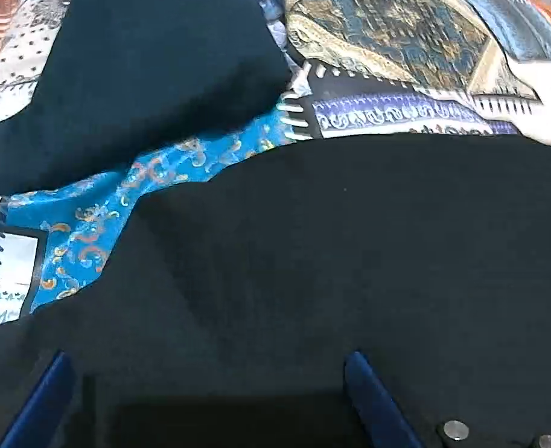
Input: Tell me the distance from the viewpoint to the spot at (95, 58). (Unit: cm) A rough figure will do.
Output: approximately 28cm
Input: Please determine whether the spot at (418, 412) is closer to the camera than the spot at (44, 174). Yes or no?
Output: yes
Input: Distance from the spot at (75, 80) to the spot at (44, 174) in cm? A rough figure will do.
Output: approximately 10cm
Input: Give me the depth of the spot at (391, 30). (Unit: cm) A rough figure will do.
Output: approximately 27cm
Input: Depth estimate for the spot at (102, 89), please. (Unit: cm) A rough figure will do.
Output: approximately 26cm
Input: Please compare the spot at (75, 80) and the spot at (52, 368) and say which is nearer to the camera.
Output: the spot at (52, 368)
